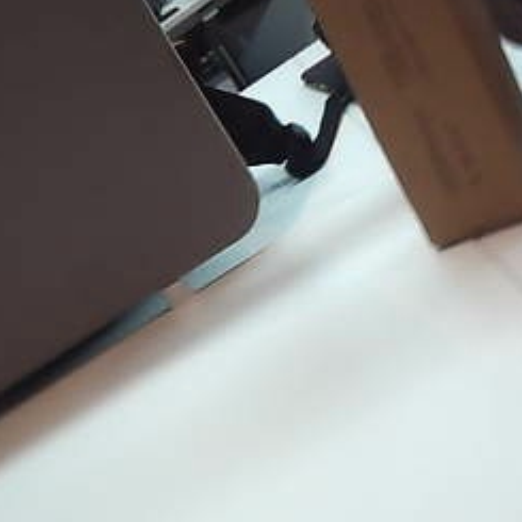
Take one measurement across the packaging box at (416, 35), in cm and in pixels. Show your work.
Physical size: about 7.8 cm
Opposite edges: (346, 71), (481, 4)
Apparent size = sqrt((481 - 346)^2 + (71 - 4)^2) = 151 px
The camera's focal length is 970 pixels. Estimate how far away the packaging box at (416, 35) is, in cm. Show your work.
Depth = focal length * physical size / apparent size = 970 * 7.8 / 151 = 50.1 cm
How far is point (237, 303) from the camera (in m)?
0.712
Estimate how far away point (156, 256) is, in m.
0.752
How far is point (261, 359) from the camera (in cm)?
60.8
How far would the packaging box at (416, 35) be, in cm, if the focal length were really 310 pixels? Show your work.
Depth = focal length * physical size / apparent size = 310 * 7.8 / 151 = 16.0 cm
